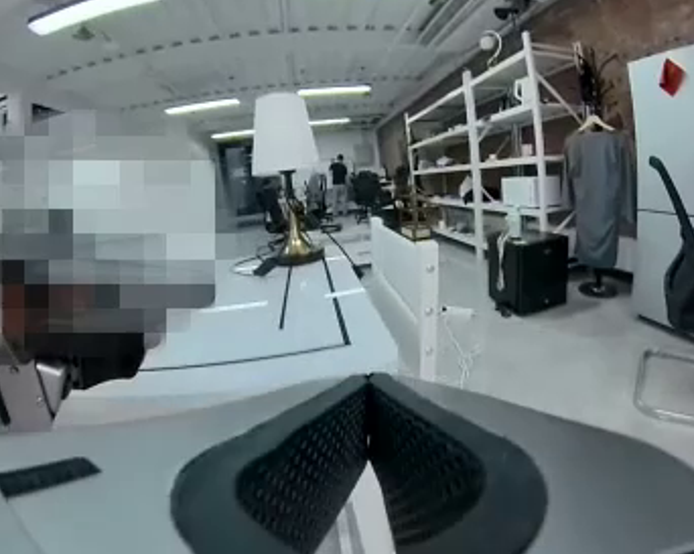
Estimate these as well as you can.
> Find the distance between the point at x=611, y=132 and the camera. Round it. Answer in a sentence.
From where the picture was taken, the point at x=611, y=132 is about 5 ft away.
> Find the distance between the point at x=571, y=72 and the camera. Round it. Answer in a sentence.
From where the picture was taken, the point at x=571, y=72 is about 6 ft away.
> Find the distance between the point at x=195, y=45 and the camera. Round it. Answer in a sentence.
From where the picture was taken, the point at x=195, y=45 is about 10 ft away.
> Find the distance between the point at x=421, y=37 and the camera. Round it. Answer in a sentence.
From where the picture was taken, the point at x=421, y=37 is about 10 ft away.
